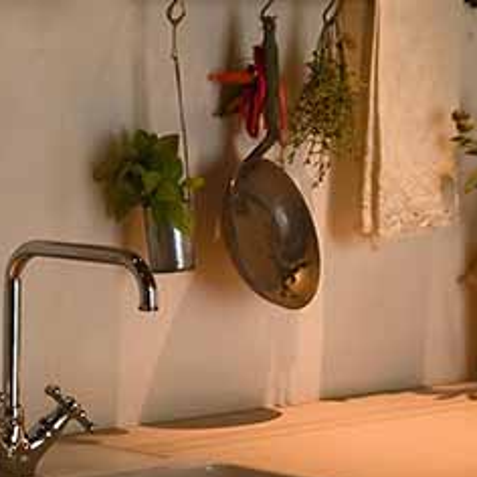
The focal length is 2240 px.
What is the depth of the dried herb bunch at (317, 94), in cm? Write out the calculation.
Opposite edges: (338, 8), (313, 183)
Physical span ~ 24.3 cm
Span in the image = sqrt((338 - 313)**2 + (183 - 8)**2) = 177 px
Depth = focal length * physical span / span in the image = 2240 * 24.3 / 177 = 307.5 cm
